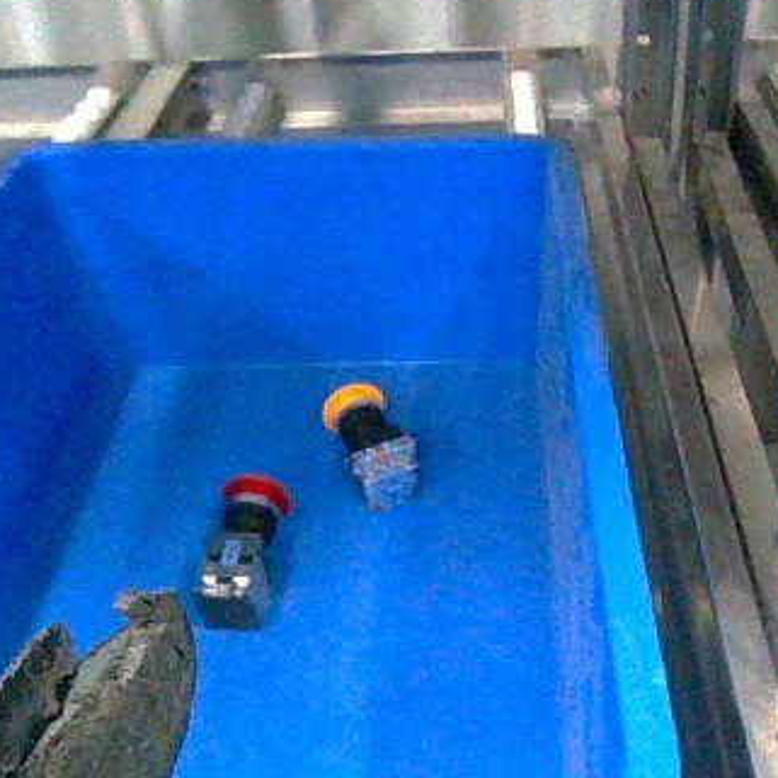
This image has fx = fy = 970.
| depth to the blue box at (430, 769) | 45.5 cm |
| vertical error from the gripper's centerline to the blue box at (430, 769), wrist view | down 29.2 cm |
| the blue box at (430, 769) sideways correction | left 4.1 cm |
